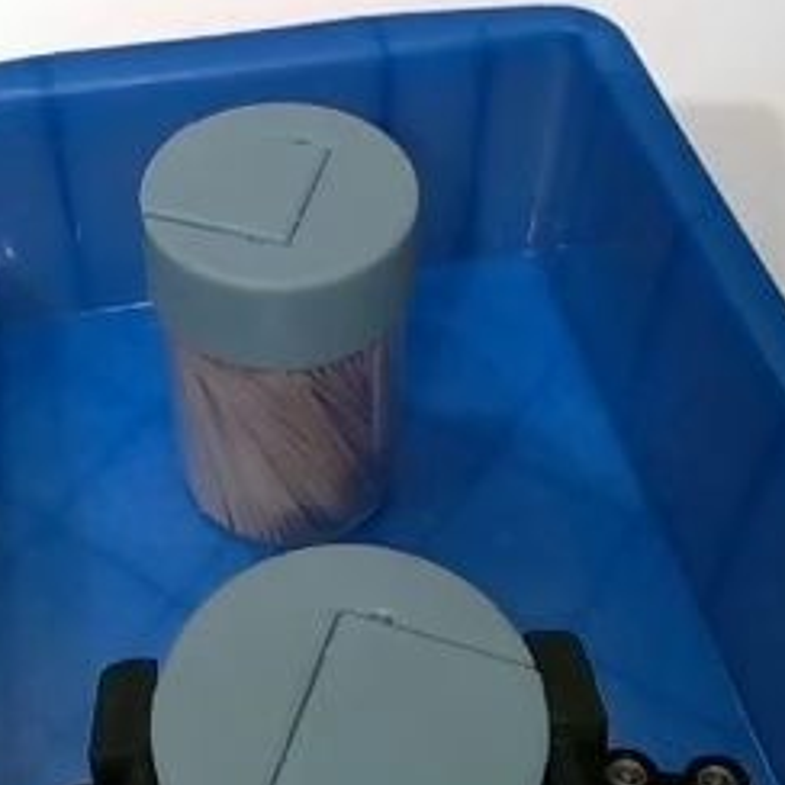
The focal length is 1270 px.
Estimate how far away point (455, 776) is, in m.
0.157
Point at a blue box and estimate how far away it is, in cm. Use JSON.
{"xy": [632, 445], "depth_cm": 27.3}
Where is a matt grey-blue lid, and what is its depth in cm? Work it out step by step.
Position in the image: (275, 204)
Endpoints: (146, 236), (413, 236)
Span in the image = 413 - 146 = 267 px
True span ≈ 4.4 cm
Depth = focal length * true span / span in the image = 1270 * 4.4 / 267 = 20.9 cm
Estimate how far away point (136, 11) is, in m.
0.411
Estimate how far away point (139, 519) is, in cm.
26.7
